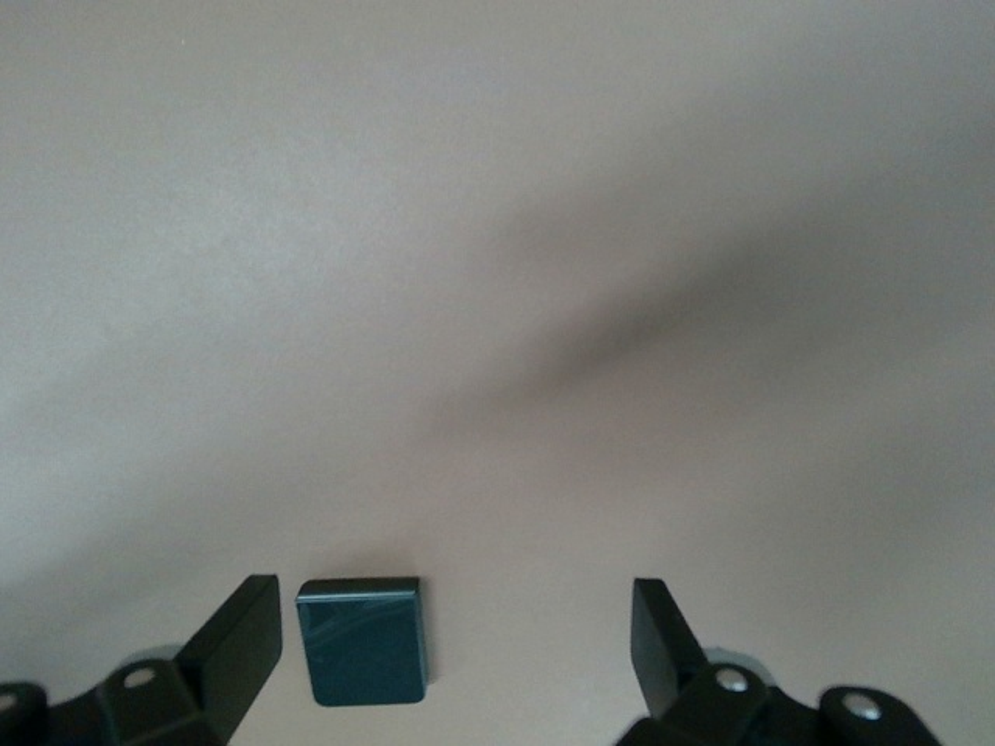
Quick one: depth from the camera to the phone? Roughly 35.9 cm.
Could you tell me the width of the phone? Roughly 7.2 cm.
